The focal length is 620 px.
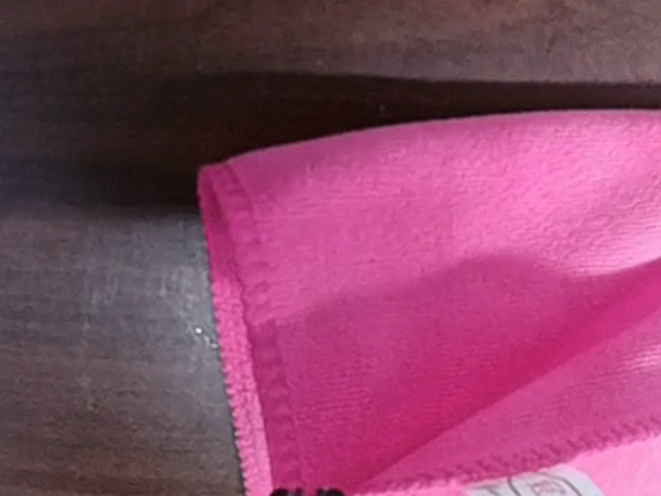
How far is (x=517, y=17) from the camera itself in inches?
5.53

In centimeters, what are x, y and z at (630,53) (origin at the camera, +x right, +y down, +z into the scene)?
(8.4, -5.2, 15.2)

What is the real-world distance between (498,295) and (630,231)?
44 millimetres

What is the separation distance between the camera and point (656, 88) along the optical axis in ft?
0.52

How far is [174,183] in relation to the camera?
0.14 metres

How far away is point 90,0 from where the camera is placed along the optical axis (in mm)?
118

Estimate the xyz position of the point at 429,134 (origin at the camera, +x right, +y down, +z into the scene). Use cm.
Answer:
(2.3, -2.6, 13.9)

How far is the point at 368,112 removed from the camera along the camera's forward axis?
0.466ft

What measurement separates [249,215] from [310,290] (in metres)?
0.02

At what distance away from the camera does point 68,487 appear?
6.54 inches

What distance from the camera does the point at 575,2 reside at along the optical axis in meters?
0.14

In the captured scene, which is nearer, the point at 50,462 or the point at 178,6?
the point at 178,6

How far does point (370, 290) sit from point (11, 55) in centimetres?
9.4

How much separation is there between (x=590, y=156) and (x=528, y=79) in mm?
25

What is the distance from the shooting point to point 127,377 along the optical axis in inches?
6.12

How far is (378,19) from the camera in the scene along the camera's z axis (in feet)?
0.44

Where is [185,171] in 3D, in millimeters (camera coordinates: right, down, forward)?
(-33, -17, 138)

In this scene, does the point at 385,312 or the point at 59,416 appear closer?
the point at 385,312

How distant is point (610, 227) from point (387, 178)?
0.06m

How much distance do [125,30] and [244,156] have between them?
3.9cm

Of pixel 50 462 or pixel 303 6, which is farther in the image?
pixel 50 462
